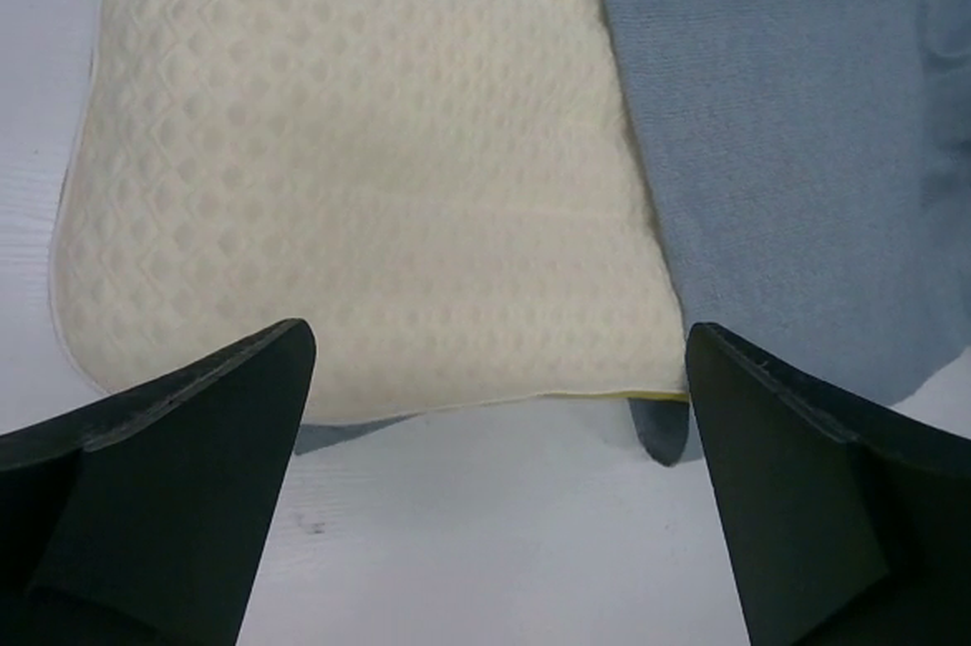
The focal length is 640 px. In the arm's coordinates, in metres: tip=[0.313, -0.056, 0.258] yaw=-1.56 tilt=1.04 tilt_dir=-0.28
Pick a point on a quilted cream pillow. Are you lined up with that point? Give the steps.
Quilted cream pillow: at (355, 131)
Spot straight below the gripper: (360, 339)
Gap right in the image ~ -0.007 m
Gap up in the image ~ 0.099 m
Image right, in the arm's axes = (cos(yaw), sin(yaw)) = (cos(-1.56), sin(-1.56)) = (0.011, -1.000)
Image up, in the arm's axes = (-sin(yaw), cos(yaw)) = (1.000, 0.011)
Move = gap right * image right + gap up * image up = -0.007 * (0.011, -1.000) + 0.099 * (1.000, 0.011) = (0.099, 0.008) m
New position = tip + move = (0.313, -0.056) + (0.099, 0.008) = (0.412, -0.048) m
Length of the move = sqrt(0.099**2 + 0.008**2) = 0.099 m
Lined up (within 0.02 m)? 0.099 >= 0.02, so no
